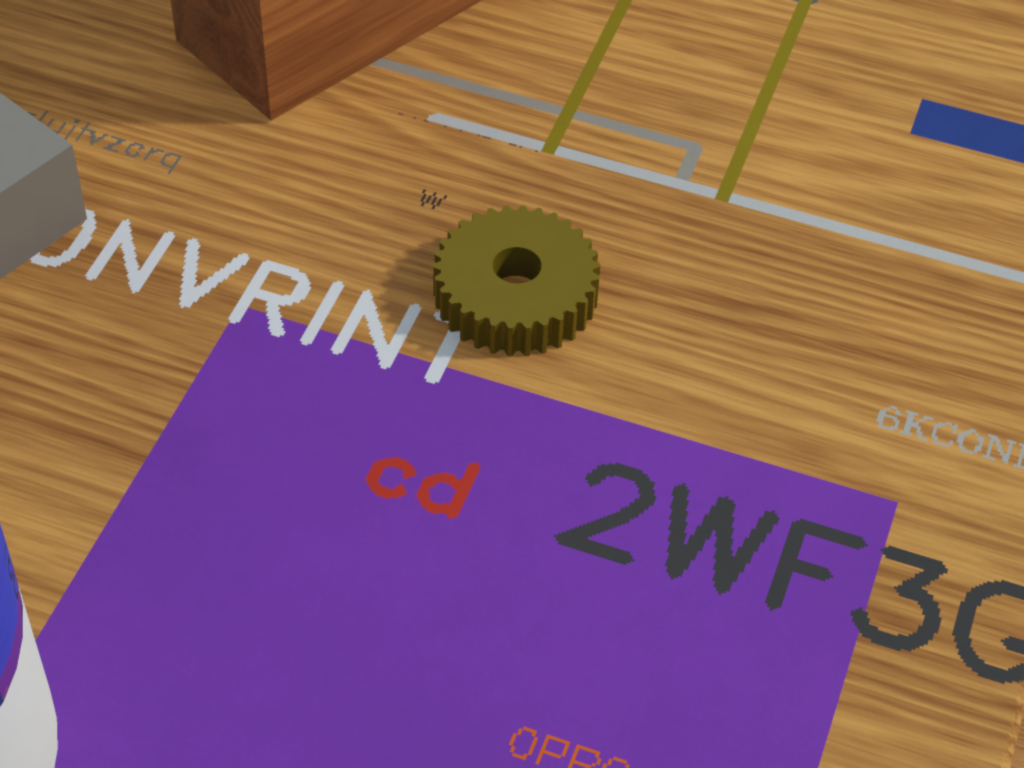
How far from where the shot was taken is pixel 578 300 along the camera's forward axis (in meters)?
0.443

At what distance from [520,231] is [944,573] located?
0.122 metres

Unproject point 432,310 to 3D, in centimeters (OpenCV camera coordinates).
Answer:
(-1.8, -1.7, 45.3)

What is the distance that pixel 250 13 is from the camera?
46.7 cm

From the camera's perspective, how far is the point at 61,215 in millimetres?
460

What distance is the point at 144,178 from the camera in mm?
477

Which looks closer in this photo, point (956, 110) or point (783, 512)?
point (783, 512)

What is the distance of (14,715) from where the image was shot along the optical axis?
1.143 feet

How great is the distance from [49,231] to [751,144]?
6.64 inches

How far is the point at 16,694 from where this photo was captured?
0.348 metres

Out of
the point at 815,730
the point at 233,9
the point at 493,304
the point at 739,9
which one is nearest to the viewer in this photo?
the point at 815,730

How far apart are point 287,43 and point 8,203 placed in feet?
0.256

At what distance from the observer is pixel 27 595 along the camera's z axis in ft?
1.319

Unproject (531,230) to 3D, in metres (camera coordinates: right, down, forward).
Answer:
(0.004, -0.035, 0.456)

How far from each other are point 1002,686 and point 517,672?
95 mm

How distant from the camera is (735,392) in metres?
0.440

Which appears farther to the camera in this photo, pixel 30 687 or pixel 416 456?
pixel 416 456

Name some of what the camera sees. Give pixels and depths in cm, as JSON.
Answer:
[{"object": "gear", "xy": [516, 305], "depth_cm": 44.1}]
